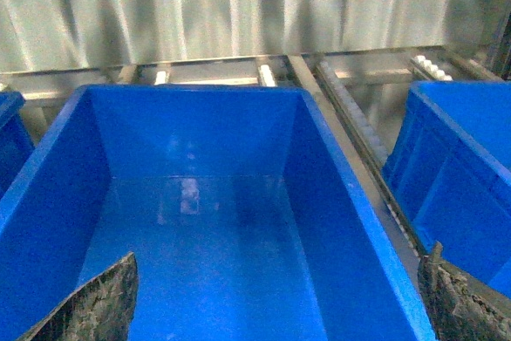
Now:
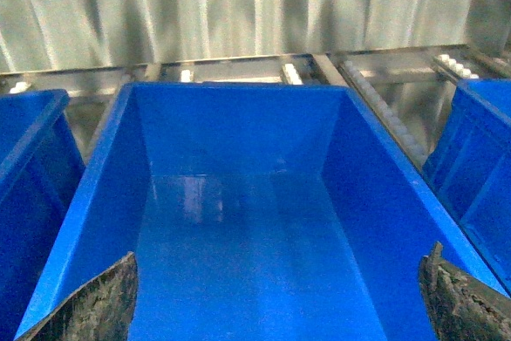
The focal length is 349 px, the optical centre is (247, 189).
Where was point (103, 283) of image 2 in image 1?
on the gripper
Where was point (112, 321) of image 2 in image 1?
on the gripper
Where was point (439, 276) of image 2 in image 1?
on the gripper
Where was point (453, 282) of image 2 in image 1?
on the gripper
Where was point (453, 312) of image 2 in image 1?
on the gripper
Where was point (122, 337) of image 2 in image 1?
on the gripper
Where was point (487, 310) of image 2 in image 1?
on the gripper
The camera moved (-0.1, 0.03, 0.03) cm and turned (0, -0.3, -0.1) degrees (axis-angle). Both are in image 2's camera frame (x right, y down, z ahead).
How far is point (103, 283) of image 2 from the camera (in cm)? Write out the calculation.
In image 1: it moves with the camera, so can't triangulate
Estimated depth: about 8.5 cm
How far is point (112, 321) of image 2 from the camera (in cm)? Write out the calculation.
In image 1: it moves with the camera, so can't triangulate
Estimated depth: about 8.6 cm
